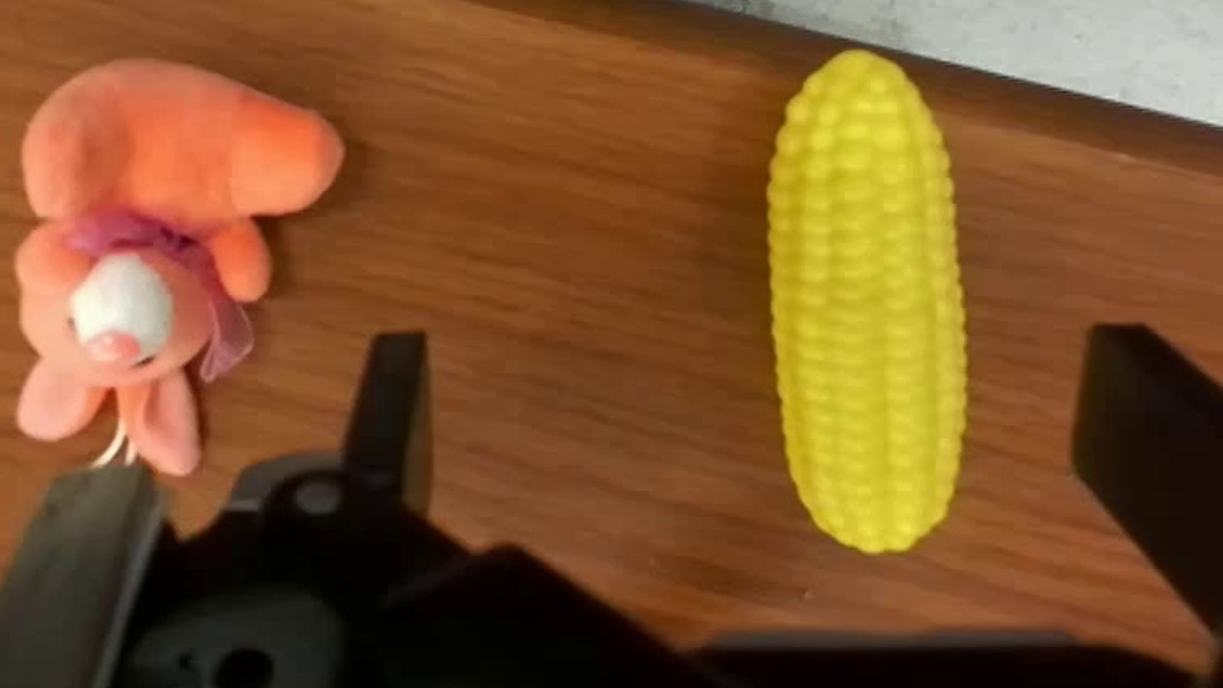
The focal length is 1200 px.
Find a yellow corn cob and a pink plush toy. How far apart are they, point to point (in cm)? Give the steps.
Yellow corn cob: at (868, 308), depth ≈ 20.0 cm
Pink plush toy: at (152, 144), depth ≈ 21.2 cm
Difference in the image plane ≈ 12.7 cm
Depth difference = 21.2 - 20.0 = 1.2 cm
Straight-line distance = √(difference in the image plane² + depth difference²) = √(12.7² + 1.2²) = 12.8 cm
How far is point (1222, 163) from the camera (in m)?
0.234
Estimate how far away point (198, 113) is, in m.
0.215
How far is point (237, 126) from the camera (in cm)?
21.8
